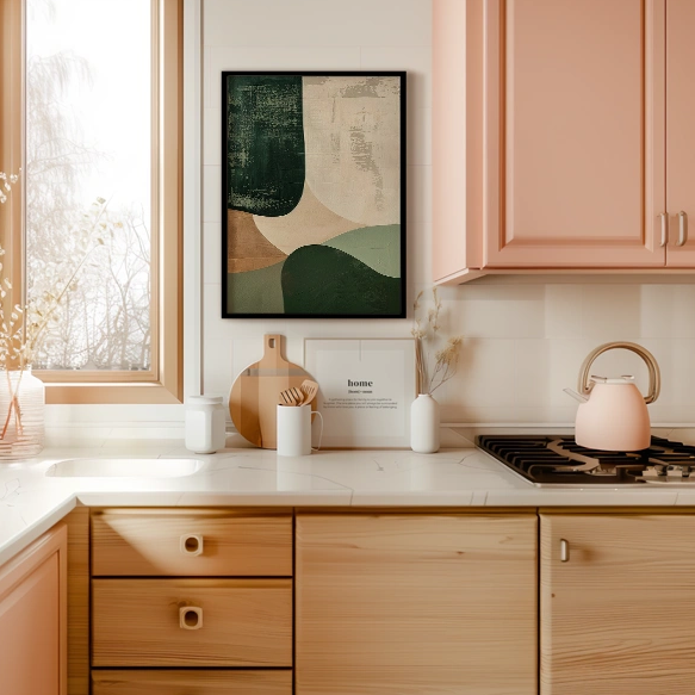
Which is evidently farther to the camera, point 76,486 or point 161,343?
point 161,343

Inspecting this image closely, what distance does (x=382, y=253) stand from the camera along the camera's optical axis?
75.8 inches

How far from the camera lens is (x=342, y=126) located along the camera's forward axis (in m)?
1.91

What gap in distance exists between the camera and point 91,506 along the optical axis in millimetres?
1364

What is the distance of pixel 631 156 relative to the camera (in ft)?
5.10

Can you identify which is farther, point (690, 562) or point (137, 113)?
point (137, 113)

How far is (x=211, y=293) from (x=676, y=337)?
4.66ft

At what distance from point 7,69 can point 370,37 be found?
1136 millimetres

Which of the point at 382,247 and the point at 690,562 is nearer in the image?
the point at 690,562

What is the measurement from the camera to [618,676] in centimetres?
138

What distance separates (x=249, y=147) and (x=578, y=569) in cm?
143

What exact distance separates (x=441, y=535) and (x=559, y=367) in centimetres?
81

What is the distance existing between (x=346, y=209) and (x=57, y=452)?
1111 mm

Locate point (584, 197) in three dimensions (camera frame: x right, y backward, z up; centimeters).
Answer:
(57, -155, 36)

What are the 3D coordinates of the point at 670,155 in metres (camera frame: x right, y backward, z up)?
(0.78, -1.56, 0.46)

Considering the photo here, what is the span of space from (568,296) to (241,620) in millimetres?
1309

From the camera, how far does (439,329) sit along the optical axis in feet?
6.44

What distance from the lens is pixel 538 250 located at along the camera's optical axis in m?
1.55

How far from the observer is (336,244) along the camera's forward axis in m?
1.92

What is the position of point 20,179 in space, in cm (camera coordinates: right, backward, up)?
(-103, -197, 53)

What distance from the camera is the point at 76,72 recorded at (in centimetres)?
198
